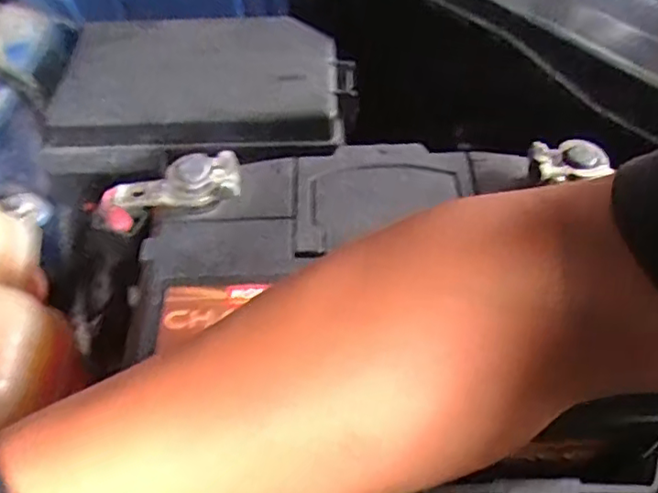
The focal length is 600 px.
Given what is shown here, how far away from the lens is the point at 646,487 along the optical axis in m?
0.29

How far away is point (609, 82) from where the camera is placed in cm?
43.0

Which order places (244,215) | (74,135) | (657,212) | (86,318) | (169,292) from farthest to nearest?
(86,318)
(74,135)
(244,215)
(169,292)
(657,212)

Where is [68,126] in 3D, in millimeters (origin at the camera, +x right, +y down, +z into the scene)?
(-184, -84, 425)

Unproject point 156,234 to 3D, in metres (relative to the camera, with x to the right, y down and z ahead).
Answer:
(-0.092, -0.007, 0.320)

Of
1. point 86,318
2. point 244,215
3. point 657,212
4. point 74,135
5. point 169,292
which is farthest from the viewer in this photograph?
point 86,318

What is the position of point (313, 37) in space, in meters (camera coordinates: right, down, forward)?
(-0.012, -0.161, 0.465)

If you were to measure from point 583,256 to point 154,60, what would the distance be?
14.45 inches

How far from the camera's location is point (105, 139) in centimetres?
43.0

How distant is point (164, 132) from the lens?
0.42 meters

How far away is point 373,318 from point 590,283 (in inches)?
2.80

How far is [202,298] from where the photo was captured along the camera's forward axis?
11.43 inches

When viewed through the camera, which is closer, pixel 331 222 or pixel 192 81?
pixel 331 222

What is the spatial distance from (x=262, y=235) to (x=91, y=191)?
18.6cm

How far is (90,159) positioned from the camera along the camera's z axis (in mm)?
429

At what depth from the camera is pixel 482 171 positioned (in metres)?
0.34

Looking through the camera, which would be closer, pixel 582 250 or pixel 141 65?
pixel 582 250

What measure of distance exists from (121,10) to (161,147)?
0.547 ft

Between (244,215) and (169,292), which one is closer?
(169,292)

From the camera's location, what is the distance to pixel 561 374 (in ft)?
0.65

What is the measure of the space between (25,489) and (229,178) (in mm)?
179

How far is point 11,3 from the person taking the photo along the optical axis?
19.66 inches

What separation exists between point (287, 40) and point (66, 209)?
220 mm
